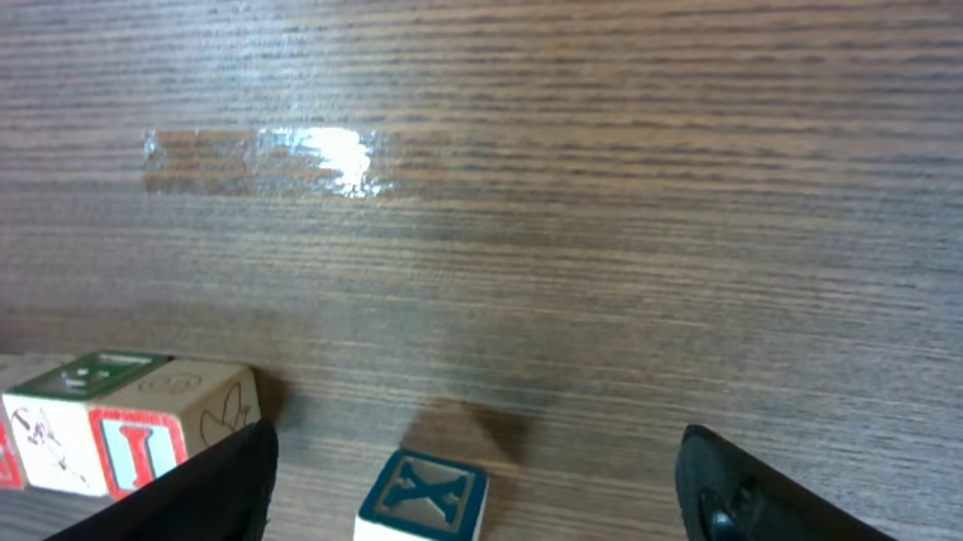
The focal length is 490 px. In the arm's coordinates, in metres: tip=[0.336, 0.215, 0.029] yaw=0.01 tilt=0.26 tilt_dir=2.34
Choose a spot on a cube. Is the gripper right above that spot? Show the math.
Cube: pixel (423, 504)
Going straight down, the gripper lands at: (503, 363)
Error right in the image ~ -0.017 m
Error up in the image ~ -0.033 m
Image right, in the arm's axes = (cos(yaw), sin(yaw)) = (cos(0.01), sin(0.01)) = (1.000, 0.010)
Image up, in the arm's axes = (-sin(yaw), cos(yaw)) = (-0.010, 1.000)
Move = error right * image right + error up * image up = -0.017 * (1.000, 0.010) + (-0.033) * (-0.010, 1.000) = (-0.017, -0.033) m
New position = tip + move = (0.336, 0.215) + (-0.017, -0.033) = (0.319, 0.182) m
Length of the move = sqrt((-0.017)**2 + (-0.033)**2) = 0.037 m
Lined up (within 0.02 m)? 0.037 >= 0.02, so no
